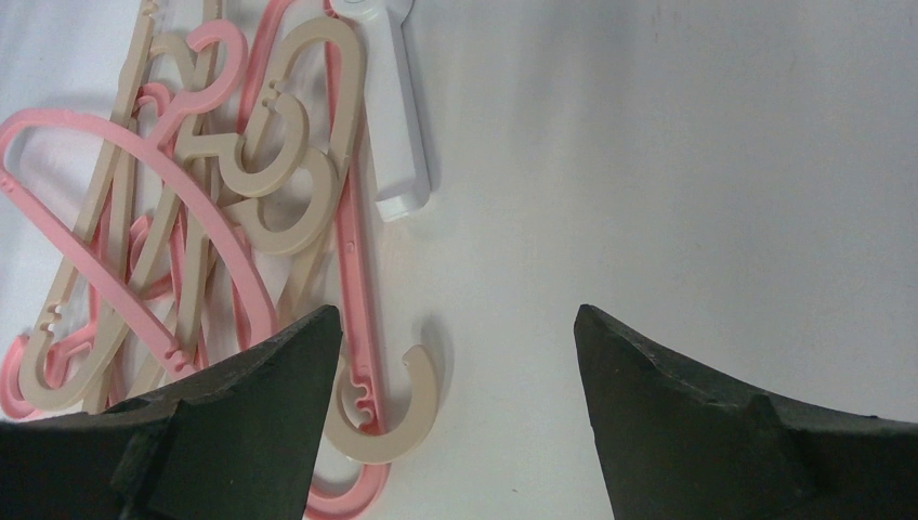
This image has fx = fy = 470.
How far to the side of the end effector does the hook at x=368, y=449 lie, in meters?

left by 0.051 meters

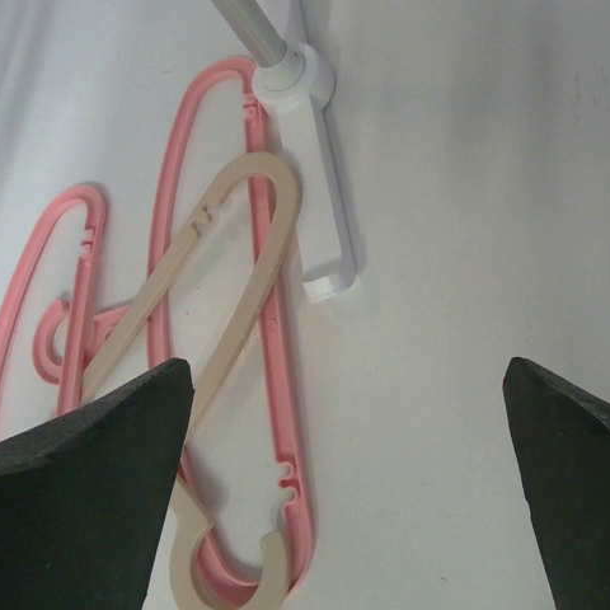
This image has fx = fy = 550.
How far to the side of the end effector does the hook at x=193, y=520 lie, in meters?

left by 0.096 meters

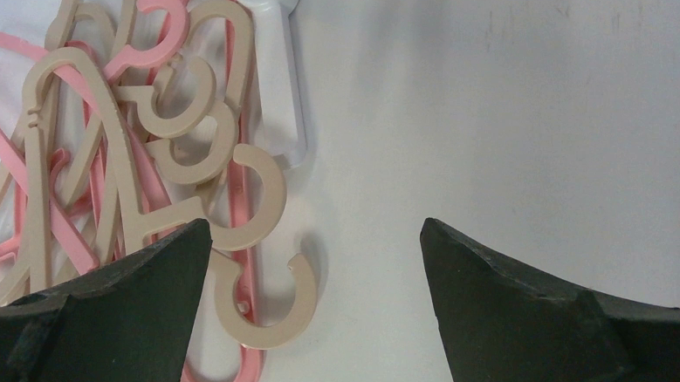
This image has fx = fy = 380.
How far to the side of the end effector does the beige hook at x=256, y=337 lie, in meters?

left by 0.043 meters

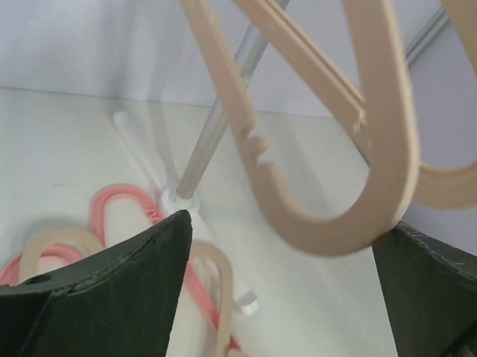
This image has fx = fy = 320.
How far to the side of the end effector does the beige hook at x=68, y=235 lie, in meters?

left by 0.264 meters

